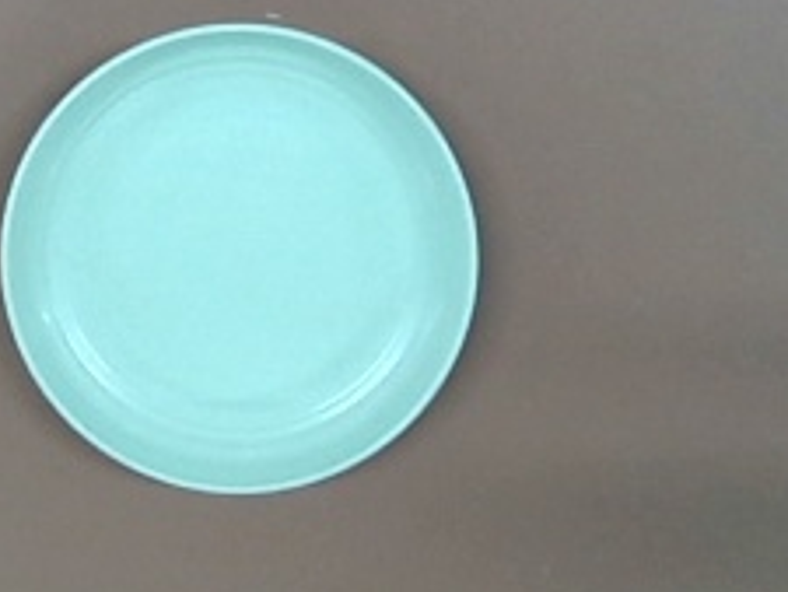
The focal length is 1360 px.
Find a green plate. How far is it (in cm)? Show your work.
Location: (243, 257)
Opposite edges: (1, 260), (478, 260)
Span in the image = 478 − 1 = 477 px
Actual span ≈ 19.9 cm
Distance from the camera = focal length × actual span / span in the image = 1360 × 19.9 / 477 = 56.7 cm
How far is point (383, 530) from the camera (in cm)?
60.4
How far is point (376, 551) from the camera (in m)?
0.605
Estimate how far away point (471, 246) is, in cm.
56.1
